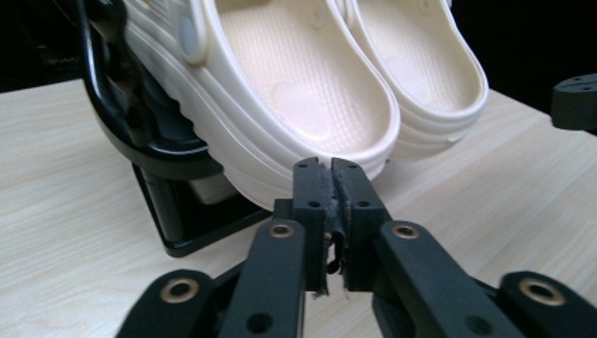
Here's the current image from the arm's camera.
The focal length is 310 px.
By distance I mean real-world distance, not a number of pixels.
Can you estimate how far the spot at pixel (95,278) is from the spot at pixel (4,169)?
0.173m
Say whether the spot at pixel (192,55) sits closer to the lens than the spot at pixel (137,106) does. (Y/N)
Y
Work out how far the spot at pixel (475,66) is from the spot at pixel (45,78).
1.940m
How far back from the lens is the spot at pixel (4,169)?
0.295m
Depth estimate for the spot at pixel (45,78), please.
1.511m
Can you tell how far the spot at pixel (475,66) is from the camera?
0.201m
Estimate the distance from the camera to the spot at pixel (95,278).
0.223m
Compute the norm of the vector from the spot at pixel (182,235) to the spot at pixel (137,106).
0.114m
